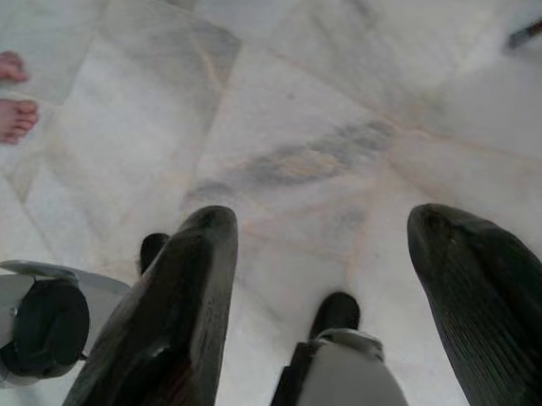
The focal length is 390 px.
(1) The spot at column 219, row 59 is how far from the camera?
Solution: It's about 723 mm away.
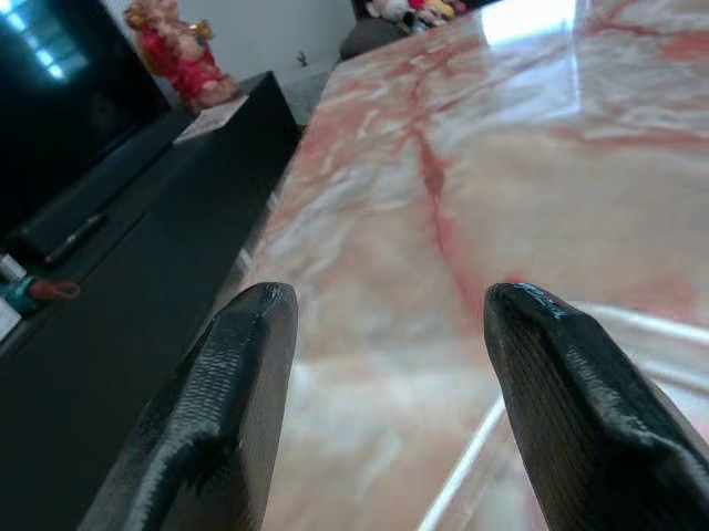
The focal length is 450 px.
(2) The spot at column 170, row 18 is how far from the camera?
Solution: It's about 1466 mm away.
